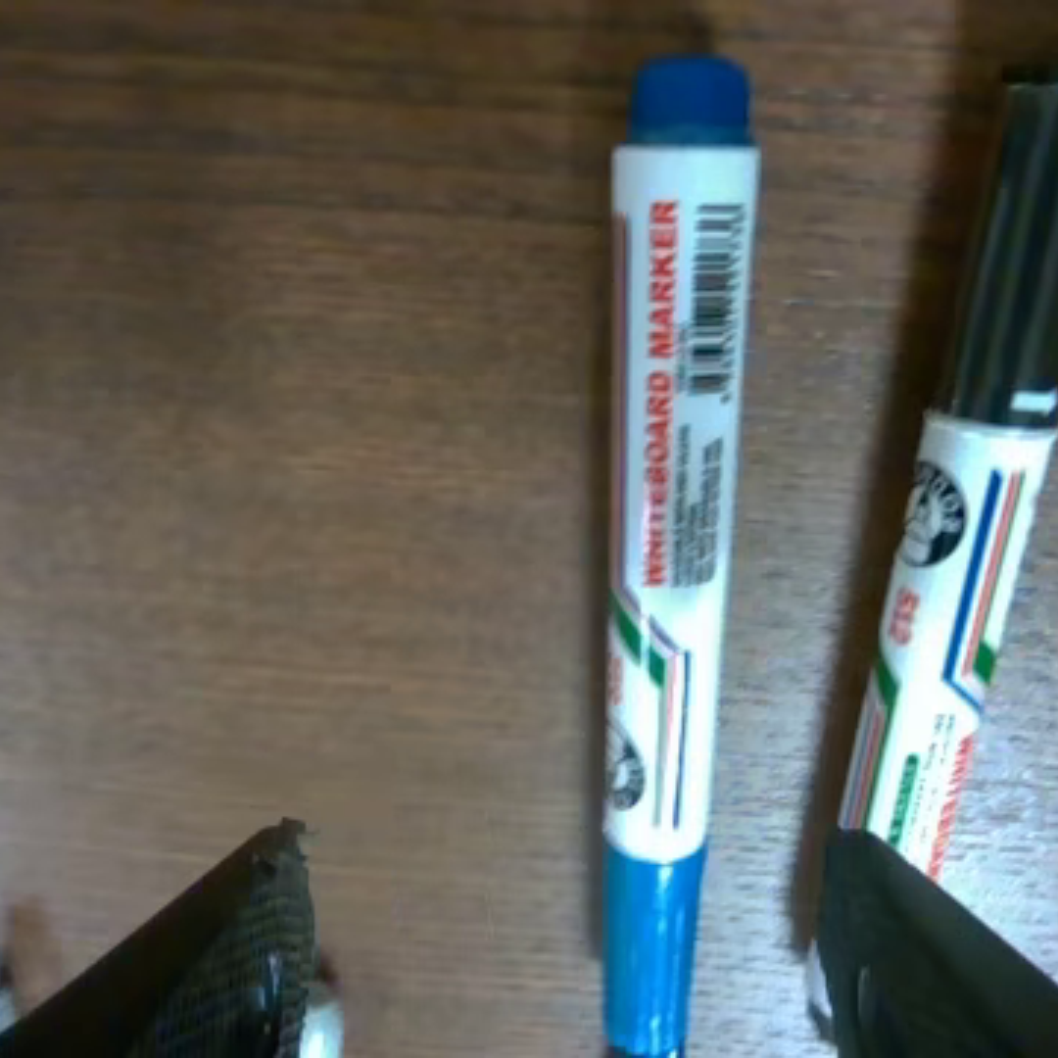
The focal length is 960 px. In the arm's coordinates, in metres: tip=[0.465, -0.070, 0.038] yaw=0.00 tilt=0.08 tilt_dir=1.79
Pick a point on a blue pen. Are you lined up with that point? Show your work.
Blue pen: pixel (686, 163)
Spot straight below the gripper: (577, 652)
Offset right in the picture ≈ 0.011 m
Offset up in the picture ≈ 0.066 m
Picture right, in the arm's axes = (cos(yaw), sin(yaw)) = (cos(0.00), sin(0.00)) = (1.000, 0.000)
Picture up, in the arm's axes = (-sin(yaw), cos(yaw)) = (0.000, 1.000)
Move = offset right · picture right + offset up · picture up = 0.011 · (1.000, 0.000) + 0.066 · (0.000, 1.000) = (0.011, 0.066) m
New position = tip + move = (0.465, -0.070) + (0.011, 0.066) = (0.476, -0.004) m
Length of the move = √(0.011² + 0.066²) = 0.067 m
Lined up (within 0.02 m)? 0.067 ≥ 0.02, so no
